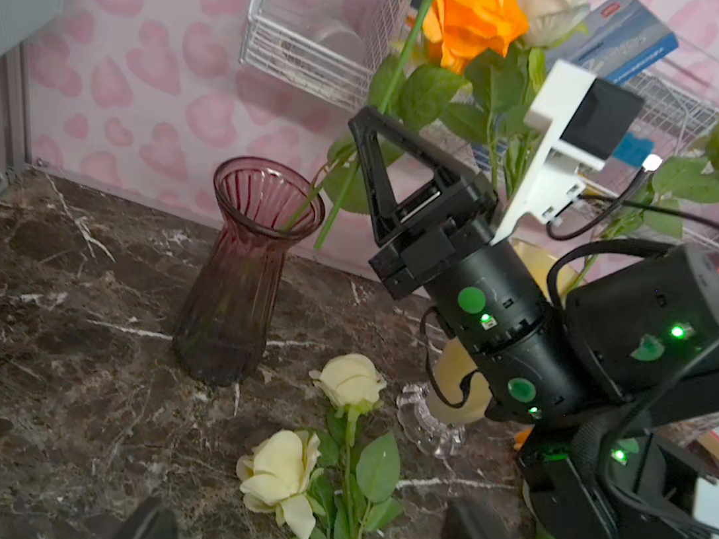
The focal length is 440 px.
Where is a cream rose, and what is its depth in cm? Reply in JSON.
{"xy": [273, 473], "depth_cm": 39.3}
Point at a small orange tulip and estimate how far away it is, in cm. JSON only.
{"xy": [476, 19], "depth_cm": 27.3}
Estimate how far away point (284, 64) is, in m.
0.401
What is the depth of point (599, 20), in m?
0.438
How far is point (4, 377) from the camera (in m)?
0.410
